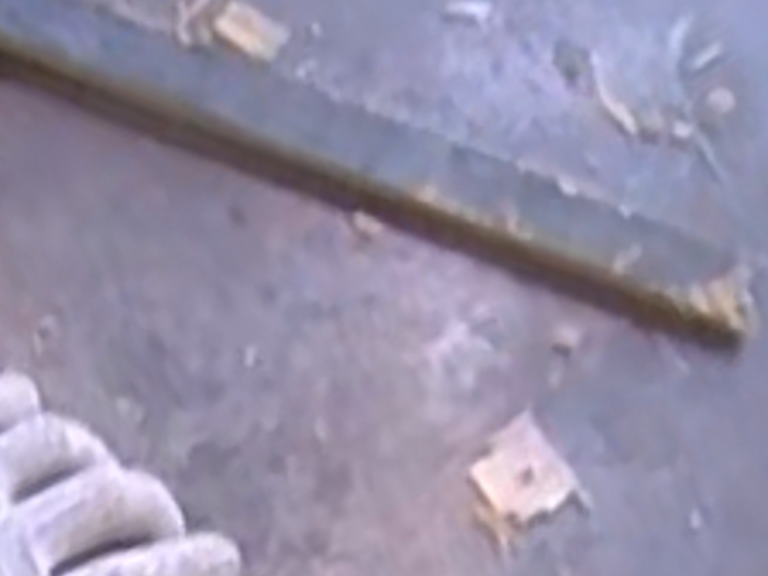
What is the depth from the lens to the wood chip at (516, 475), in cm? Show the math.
Edges: (495, 432), (556, 512)
Actual span across the view ≈ 3.4 cm
Span in the image = √((556 - 495)² + (512 - 432)²) = 101 px
Focal length ≈ 2000 px
Depth = focal length · actual span / span in the image = 2000 · 3.4 / 101 = 67.3 cm
